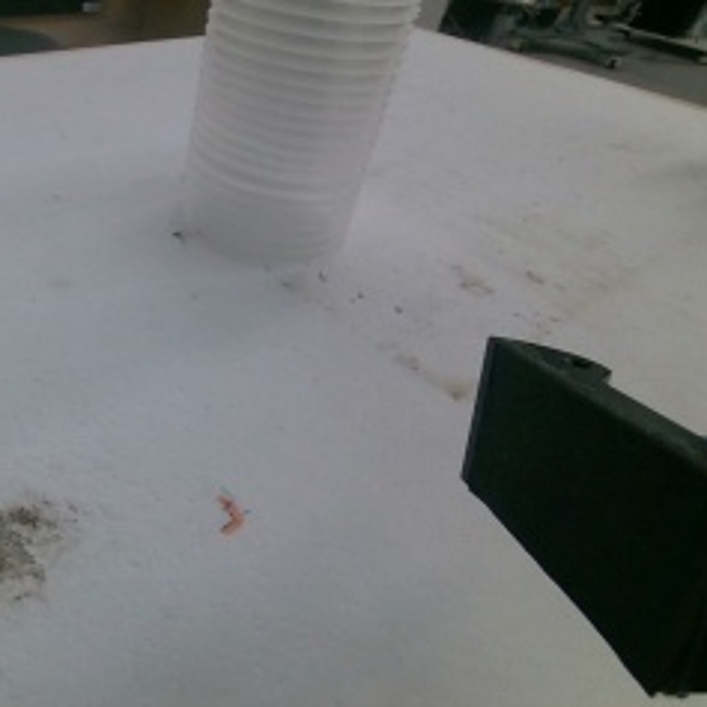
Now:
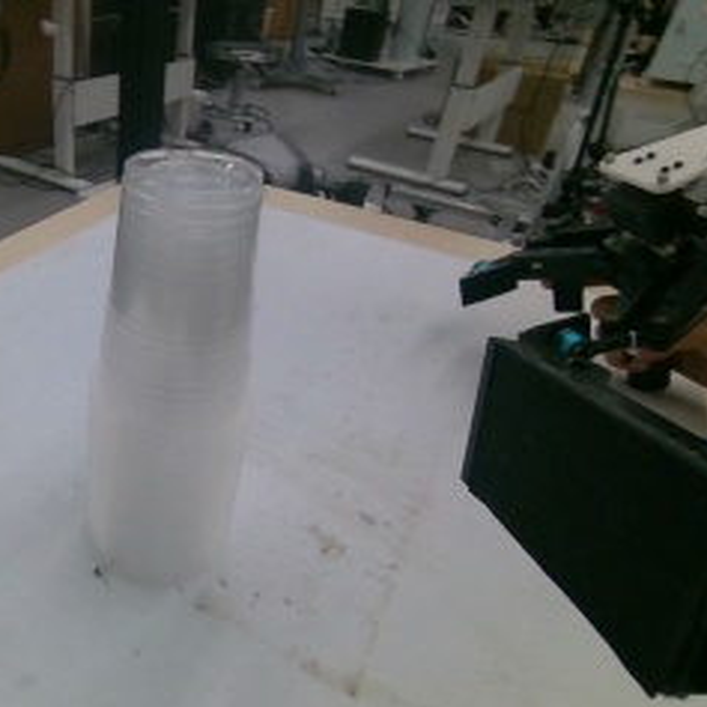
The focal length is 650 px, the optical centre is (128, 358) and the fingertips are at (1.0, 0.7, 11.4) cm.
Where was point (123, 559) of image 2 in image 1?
[207, 235]
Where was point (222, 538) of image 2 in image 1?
[333, 248]
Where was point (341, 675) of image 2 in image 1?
[447, 379]
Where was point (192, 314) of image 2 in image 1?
out of view
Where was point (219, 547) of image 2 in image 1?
[328, 253]
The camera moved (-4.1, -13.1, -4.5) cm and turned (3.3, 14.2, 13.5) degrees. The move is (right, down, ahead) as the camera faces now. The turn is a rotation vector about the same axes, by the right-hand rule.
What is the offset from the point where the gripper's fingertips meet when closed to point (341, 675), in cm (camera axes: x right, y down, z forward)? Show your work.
Match in image 1: (447, 379)
Lens distortion: small
Corrected for the turn = (447, 379) rotated by (-3.3, -14.2, -13.5) degrees = (268, 362)
Parallax in y = 362 - 675 = -313 px
Pixels from centre = 362 - 358 = 4 px
Depth = (focal length × move down - pixels from centre × move ahead) / parallax = (650 × (-13.1) - 4 × (-4.5)) / (-313) = (-8515 - (-18)) / (-313) = -8497 / (-313) = 27.1 cm
Right of the camera ≈ 9.0 cm
Down from the camera ≈ 13.4 cm
From the fingertips = (right, down, depth) - fingertips = (9.0, 13.4, 27.1) - (1.0, 0.7, 11.4) = (8.0, 12.7, 15.7) cm
Between the fingers? no
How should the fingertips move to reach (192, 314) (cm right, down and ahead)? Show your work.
Match in image 1: out of view, so can't triangulate
Depth ≈ 23.1 cm
Right of the camera = (x - centre x) × depth / focal length = (192 - 128) × 23.1 / 650 = 2.3 cm
Down from the camera = (y - centre y) × depth / focal length = (314 - 358) × 23.1 / 650 = -1.6 cm
From the fingertips = (right, down, depth) - fingertips = (2.3, -1.6, 23.1) - (1.0, 0.7, 11.4) = (1.3, -2.3, 11.7) cm
Between the fingers? no
